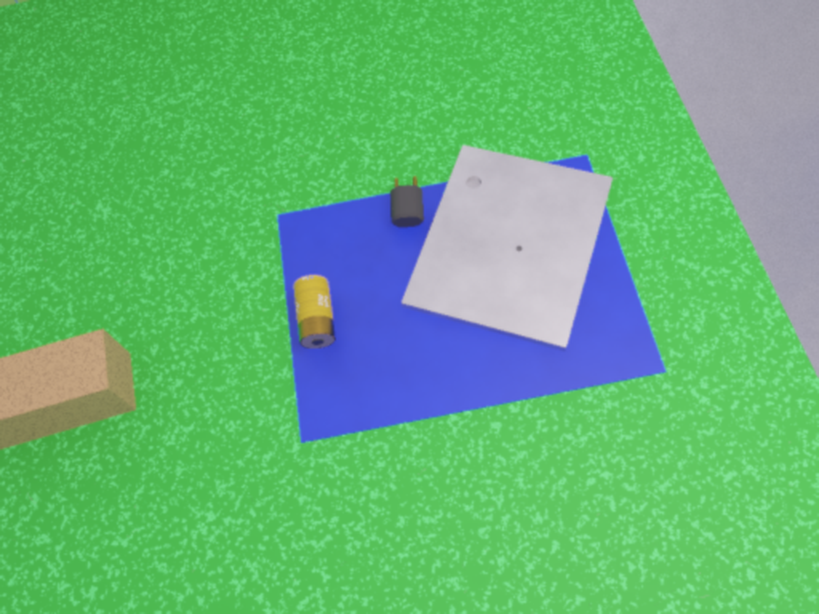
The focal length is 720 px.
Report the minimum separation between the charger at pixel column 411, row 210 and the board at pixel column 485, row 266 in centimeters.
0.9 centimetres

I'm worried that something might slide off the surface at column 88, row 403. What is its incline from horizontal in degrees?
89°

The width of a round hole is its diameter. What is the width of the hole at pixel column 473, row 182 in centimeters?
1.6 centimetres

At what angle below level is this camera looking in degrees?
63°

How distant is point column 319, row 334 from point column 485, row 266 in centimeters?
17.0 centimetres

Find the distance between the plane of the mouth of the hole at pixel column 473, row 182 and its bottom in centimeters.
0.7 centimetres

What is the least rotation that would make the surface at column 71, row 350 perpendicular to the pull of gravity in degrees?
0°

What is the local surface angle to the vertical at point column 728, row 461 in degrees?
90°

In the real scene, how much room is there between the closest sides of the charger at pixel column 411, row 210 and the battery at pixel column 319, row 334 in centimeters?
8.9 centimetres

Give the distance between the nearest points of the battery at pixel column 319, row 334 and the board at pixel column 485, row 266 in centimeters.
6.5 centimetres

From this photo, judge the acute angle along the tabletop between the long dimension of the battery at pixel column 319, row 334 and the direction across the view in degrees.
81°

